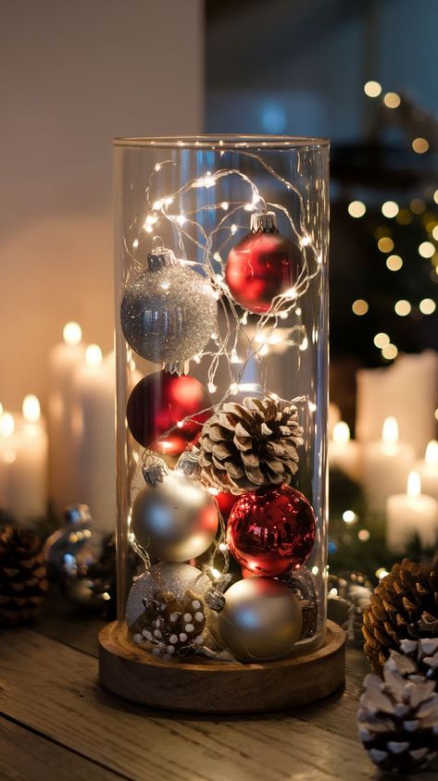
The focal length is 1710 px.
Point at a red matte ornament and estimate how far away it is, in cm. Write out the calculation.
Pixel: (262, 265)
Opposite edges: (250, 311), (274, 214)
Span in the image = √((274 - 250)² + (311 - 214)²) = 100 px
Real span ≈ 6.2 cm
Distance from the camera = focal length · real span / span in the image = 1710 · 6.2 / 100 = 106.0 cm
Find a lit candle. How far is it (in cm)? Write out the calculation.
Pixel: (63, 415)
Opposite edges: (59, 515), (67, 323)
Span in the image = √((67 - 59)² + (515 - 323)²) = 192 px
Real span ≈ 15.7 cm
Distance from the camera = focal length · real span / span in the image = 1710 · 15.7 / 192 = 139.8 cm
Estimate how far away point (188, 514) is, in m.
1.04
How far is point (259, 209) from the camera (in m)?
1.07
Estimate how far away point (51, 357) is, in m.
1.39
